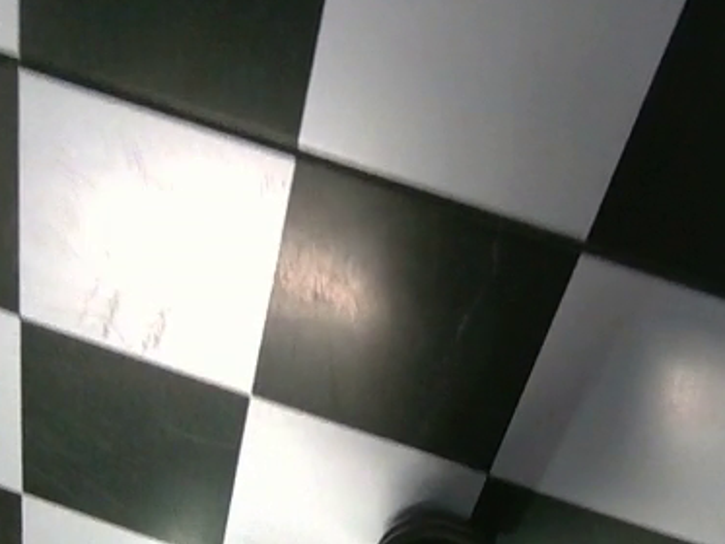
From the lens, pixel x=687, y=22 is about 6.8 centimetres away.
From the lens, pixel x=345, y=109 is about 7.9 centimetres away.
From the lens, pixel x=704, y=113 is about 7.0 centimetres away.
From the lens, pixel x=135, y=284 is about 9.3 centimetres away.
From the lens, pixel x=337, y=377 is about 9.2 centimetres away.
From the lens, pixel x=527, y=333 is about 8.4 centimetres away.
